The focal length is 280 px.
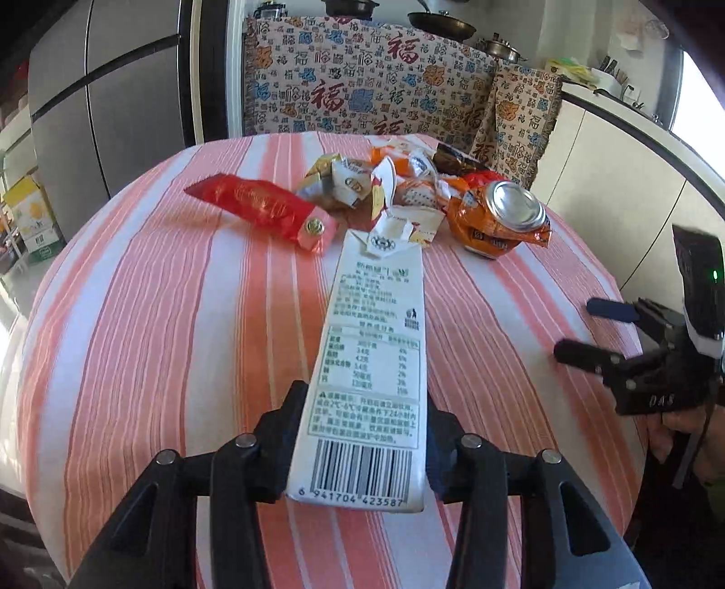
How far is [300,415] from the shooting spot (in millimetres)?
84

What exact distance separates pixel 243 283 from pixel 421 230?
0.143 meters

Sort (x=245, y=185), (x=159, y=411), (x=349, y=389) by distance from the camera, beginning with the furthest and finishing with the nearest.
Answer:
(x=245, y=185)
(x=159, y=411)
(x=349, y=389)

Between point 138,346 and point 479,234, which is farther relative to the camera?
point 479,234

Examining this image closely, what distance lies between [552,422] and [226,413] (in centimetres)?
17.6

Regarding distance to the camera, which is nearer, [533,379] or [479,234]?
[533,379]

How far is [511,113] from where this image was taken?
732 mm

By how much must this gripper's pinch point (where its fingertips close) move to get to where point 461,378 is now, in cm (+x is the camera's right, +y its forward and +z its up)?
(5.5, 0.7, 0.0)

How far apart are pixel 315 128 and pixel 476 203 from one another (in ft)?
2.916

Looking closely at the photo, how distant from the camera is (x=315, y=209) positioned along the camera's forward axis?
18.6 centimetres

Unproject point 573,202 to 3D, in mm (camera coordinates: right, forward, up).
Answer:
(702, 647, 358)

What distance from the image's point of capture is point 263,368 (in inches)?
5.13

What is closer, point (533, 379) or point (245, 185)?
point (533, 379)

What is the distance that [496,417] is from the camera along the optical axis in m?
0.124

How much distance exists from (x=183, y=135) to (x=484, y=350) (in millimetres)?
1051

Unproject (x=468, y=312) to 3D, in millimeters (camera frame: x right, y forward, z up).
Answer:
(73, 172, 0)

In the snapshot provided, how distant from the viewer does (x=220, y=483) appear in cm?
5.4

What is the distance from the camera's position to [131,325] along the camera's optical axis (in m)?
0.130

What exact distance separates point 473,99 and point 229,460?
4.139 ft

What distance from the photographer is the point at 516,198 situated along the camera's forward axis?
0.186 metres

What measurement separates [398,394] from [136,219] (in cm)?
28.8

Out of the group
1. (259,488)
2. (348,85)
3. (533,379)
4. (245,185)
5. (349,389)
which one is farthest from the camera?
(348,85)

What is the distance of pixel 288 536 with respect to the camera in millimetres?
81

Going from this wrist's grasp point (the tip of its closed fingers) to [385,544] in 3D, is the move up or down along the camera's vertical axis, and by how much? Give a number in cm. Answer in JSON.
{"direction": "down", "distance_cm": 5.8}

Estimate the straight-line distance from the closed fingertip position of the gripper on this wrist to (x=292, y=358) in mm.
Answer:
35

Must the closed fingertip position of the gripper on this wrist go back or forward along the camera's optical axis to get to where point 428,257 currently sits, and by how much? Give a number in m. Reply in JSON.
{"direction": "forward", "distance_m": 0.075}

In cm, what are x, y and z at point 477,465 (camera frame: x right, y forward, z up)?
(3.3, 6.3, -4.2)
